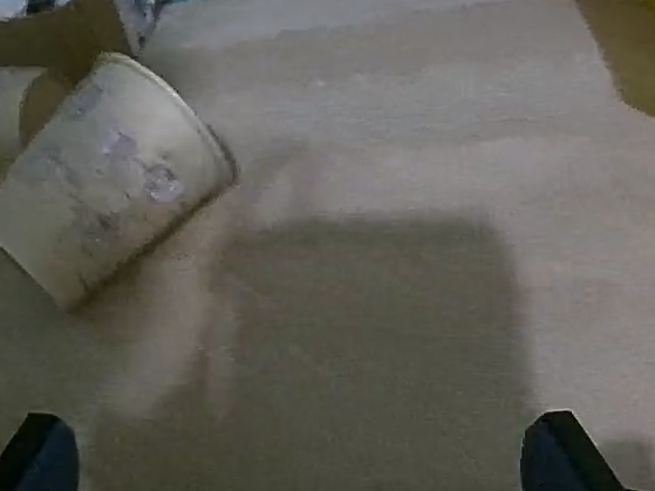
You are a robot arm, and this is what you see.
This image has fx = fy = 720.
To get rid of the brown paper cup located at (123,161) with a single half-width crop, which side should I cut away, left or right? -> left
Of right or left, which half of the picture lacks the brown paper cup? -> right
